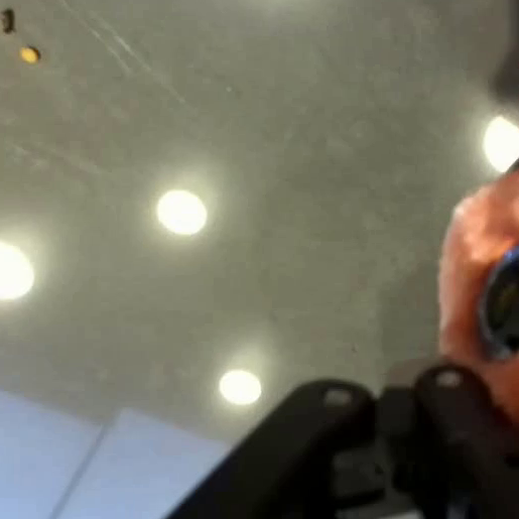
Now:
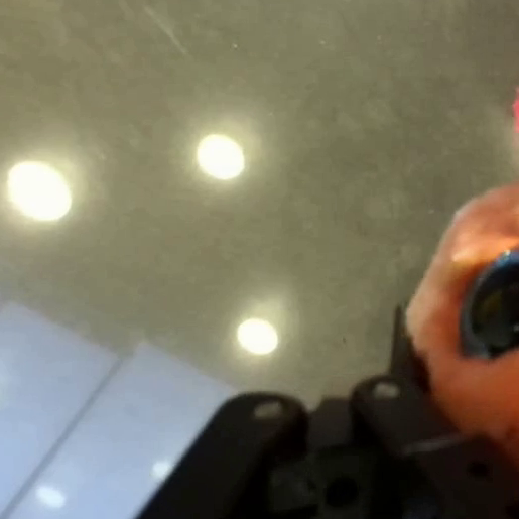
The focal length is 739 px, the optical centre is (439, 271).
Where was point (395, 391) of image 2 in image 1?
on the gripper
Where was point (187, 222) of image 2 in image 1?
[197, 258]
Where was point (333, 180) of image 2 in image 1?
[329, 201]
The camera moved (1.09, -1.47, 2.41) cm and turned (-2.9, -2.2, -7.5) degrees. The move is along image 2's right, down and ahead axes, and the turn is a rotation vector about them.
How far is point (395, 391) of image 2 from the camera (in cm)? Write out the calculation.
In image 1: it moves with the camera, so can't triangulate
Estimated depth ≈ 12.1 cm
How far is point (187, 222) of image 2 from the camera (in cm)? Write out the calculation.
In image 1: (197, 258)
Lens distortion: small
Without the rotation = (197, 258) rotated by (2.9, 2.2, 7.5) degrees = (233, 192)
Parallax in x = 233 − 187 = 46 px
Pixels from centre = 233 − 439 = -206 px
Depth = (focal length × move right − pixels from centre × move ahead) / parallax = (739 × 1.09 − (-206) × 2.41) / 46 = (805.51 − (-496.46)) / 46 = 1301.97 / 46 = 28.3 cm
